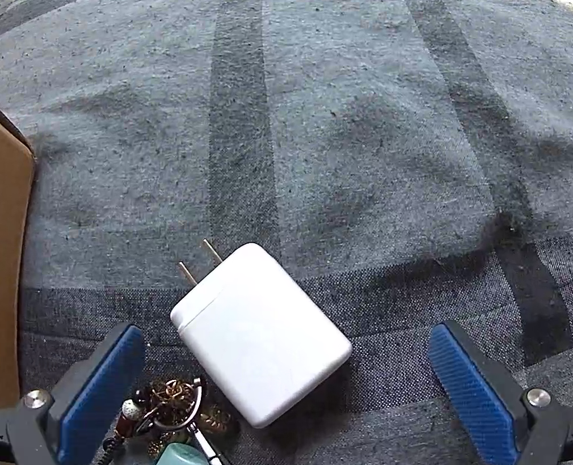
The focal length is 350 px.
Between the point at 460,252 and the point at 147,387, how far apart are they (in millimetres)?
130

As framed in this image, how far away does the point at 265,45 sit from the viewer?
16.7cm

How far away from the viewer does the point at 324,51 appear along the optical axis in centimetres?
16.1

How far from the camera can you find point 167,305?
5.14 inches

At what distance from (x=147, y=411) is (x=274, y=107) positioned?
139 mm

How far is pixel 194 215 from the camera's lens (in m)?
0.14

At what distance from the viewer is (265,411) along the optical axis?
9.8cm

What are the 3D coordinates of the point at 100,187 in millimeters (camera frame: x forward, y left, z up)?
(148, 88, 21)

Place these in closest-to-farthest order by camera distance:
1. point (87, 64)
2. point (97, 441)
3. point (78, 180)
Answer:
point (97, 441)
point (78, 180)
point (87, 64)

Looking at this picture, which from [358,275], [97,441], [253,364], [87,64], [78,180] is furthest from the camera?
[87,64]

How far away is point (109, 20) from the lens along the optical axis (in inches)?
7.63

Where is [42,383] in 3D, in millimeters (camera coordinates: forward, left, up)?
(121, 111, -70)

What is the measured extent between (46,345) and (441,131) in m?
0.20

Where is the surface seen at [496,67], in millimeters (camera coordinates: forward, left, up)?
(153, -116, 91)

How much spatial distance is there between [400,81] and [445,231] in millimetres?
77

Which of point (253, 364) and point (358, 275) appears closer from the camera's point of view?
point (253, 364)

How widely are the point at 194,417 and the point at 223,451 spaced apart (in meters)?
0.02

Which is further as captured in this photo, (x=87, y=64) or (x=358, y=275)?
(x=87, y=64)

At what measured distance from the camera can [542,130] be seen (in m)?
0.14

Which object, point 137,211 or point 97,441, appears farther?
point 137,211

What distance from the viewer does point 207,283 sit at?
0.367 feet

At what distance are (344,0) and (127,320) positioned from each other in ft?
0.68

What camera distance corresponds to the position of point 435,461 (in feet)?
0.33
